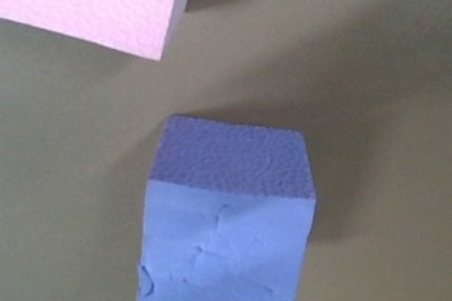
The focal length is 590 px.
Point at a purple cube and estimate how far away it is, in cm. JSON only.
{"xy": [223, 223], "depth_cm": 21.2}
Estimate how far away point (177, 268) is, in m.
0.220
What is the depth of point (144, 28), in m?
0.177
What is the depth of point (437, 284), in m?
0.294
